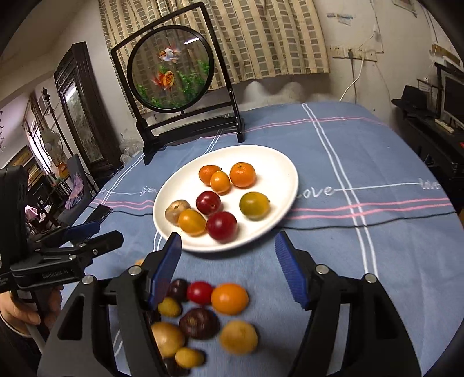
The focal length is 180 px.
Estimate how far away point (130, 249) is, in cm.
27.8
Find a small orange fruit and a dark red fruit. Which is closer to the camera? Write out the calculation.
Small orange fruit: pixel (242, 174), depth ~ 29.7 cm
Dark red fruit: pixel (199, 291), depth ~ 17.3 cm
Compare the depths: 17.3 < 29.7
Closer: dark red fruit
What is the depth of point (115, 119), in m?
1.339
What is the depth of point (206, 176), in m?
0.330
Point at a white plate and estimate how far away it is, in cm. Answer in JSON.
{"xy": [276, 173], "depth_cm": 30.7}
